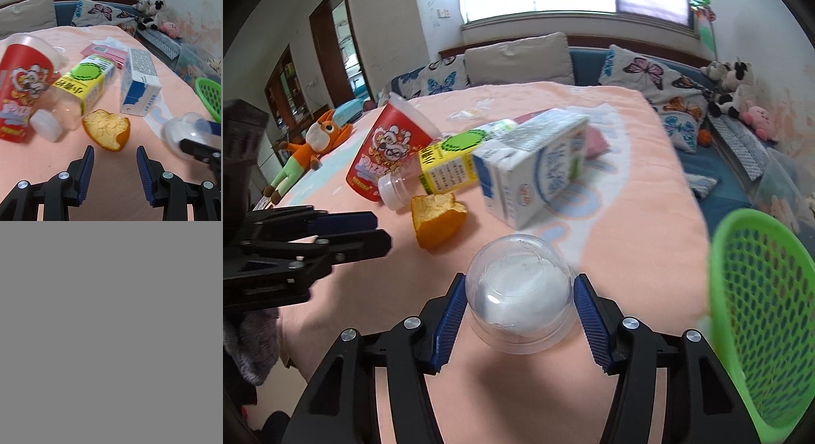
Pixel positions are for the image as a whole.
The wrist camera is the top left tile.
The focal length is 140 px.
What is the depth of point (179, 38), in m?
1.046
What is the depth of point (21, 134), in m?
0.132
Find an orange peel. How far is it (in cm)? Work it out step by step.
Position in the image: (106, 129)
Edges: (82, 121), (129, 137)
Size in the image = sqrt((129 - 82)^2 + (137 - 121)^2) = 50 px
True size ≈ 6.1 cm
Depth = focal length * true size / size in the image = 140 * 6.1 / 50 = 17.1 cm
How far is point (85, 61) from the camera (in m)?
0.209
